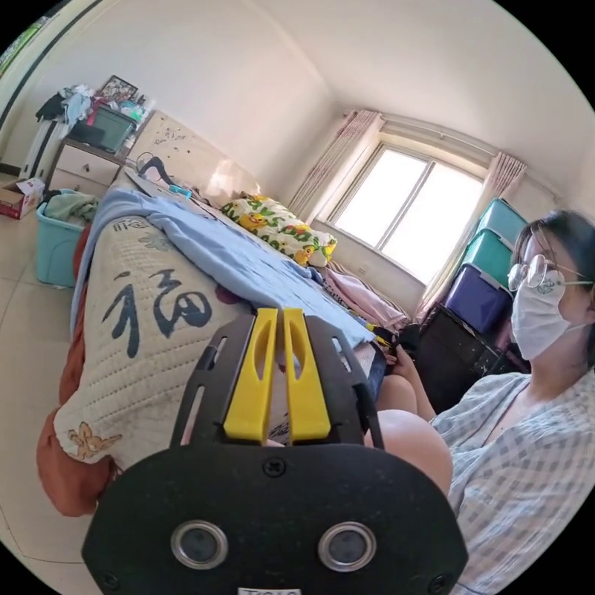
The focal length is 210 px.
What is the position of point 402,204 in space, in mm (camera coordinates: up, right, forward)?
(1294, 1492, 2575)

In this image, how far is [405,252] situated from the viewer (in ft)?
8.19

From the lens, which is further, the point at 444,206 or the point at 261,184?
the point at 261,184

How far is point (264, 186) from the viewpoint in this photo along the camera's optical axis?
3.08 m

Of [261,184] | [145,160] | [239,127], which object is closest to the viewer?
[145,160]

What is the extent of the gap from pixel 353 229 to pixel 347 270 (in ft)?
3.14

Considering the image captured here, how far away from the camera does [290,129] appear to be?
2672 mm

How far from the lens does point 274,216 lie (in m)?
2.15

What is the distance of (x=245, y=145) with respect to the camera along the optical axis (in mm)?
2445

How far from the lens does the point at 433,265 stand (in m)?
2.27

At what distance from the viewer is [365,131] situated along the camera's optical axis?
101.09 inches

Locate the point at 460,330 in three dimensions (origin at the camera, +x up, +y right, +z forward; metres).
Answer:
(-0.231, 1.197, 1.260)

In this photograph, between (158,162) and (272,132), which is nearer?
(158,162)

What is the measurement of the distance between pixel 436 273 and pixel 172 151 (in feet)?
10.66

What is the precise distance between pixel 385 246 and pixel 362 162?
1477 mm

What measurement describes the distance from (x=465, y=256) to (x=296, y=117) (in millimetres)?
3050

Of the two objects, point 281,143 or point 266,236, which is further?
point 281,143

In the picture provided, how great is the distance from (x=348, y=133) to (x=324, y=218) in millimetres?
1532

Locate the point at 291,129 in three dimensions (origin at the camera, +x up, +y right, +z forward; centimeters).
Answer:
(264.3, -3.9, 268.0)

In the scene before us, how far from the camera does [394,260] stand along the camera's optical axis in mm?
2377

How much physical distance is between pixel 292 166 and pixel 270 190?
0.57 metres

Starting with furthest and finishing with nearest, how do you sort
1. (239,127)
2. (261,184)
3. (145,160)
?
(261,184), (239,127), (145,160)

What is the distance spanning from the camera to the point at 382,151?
2.85 meters
